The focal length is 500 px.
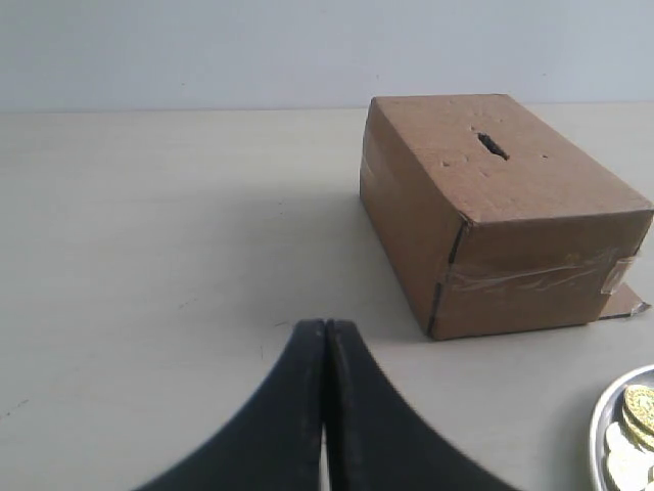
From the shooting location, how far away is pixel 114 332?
0.343 m

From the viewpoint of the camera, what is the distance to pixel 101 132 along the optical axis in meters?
0.585

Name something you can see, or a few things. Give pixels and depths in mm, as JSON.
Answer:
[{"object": "box", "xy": [501, 215], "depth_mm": 297}]

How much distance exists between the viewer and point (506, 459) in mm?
286

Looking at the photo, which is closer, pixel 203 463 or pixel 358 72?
pixel 203 463

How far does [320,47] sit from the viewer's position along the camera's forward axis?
63.8 centimetres

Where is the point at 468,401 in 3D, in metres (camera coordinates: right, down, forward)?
(0.089, 0.111, 0.315)

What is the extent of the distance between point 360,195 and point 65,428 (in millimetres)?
310

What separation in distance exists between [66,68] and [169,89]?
0.378 ft

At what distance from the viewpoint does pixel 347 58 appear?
2.143 feet

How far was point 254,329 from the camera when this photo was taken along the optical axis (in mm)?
353

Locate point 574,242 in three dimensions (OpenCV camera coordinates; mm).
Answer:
(155, 12, 316)

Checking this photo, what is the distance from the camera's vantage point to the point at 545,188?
0.326 m

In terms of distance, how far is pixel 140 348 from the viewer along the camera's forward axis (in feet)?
1.094

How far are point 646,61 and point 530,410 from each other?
0.649 m

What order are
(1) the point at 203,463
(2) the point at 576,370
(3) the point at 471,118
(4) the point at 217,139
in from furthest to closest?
(4) the point at 217,139 > (3) the point at 471,118 > (2) the point at 576,370 > (1) the point at 203,463

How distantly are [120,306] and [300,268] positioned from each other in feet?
0.450

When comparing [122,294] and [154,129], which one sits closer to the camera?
[122,294]
